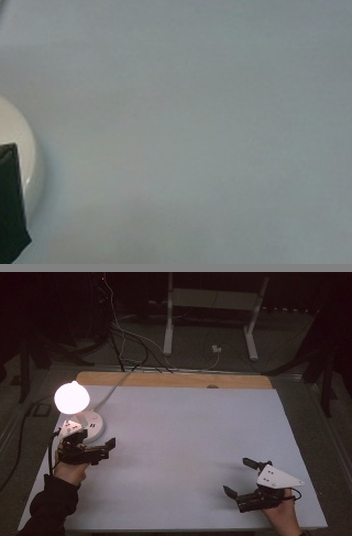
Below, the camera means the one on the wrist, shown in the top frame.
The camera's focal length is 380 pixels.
Q1. Of the two, point 247,245 and point 240,99, which one is farther back?
A1. point 240,99

Q2. How far would I have to move to get from point 126,157 to point 247,245 in a straight line?
A2. 9.1 cm

Q3. Which has the larger depth value, point 87,185 or point 240,76?
A3. point 240,76

Q4. In this picture, how far from the camera is point 268,263?
A4. 21.3 cm

Q5. Hey, which is nearer the camera, point 5,11 or point 126,157?
A5. point 126,157

Q6. Point 5,11 to point 240,99, how far?
A6. 20.3 cm

